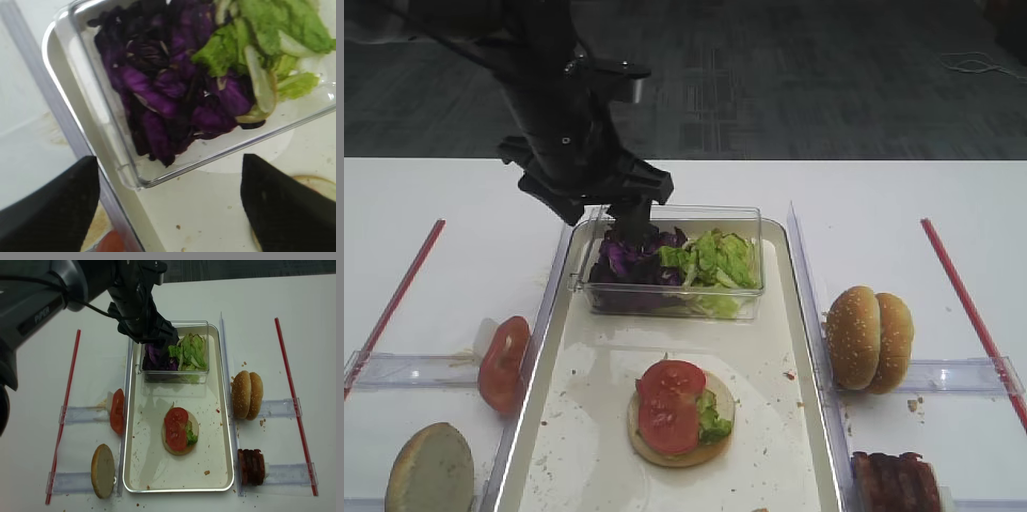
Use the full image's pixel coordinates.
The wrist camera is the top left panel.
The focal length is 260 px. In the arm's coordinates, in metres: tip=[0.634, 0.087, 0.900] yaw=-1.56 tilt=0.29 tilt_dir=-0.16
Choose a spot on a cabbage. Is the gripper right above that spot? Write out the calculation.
Cabbage: at (173, 100)
Spot straight below the gripper: (163, 140)
Offset right in the picture ≈ 0.007 m
Offset up in the picture ≈ 0.031 m
Picture right, in the arm's axes = (cos(yaw), sin(yaw)) = (cos(-1.56), sin(-1.56)) = (0.011, -1.000)
Picture up, in the arm's axes = (-sin(yaw), cos(yaw)) = (1.000, 0.011)
Move = offset right · picture right + offset up · picture up = 0.007 · (0.011, -1.000) + 0.031 · (1.000, 0.011) = (0.031, -0.007) m
New position = tip + move = (0.634, 0.087) + (0.031, -0.007) = (0.665, 0.080) m
Distance to move = √(0.031² + (-0.007)²) = 0.032 m
Lined up (within 0.02 m)? 0.032 ≥ 0.02, so no
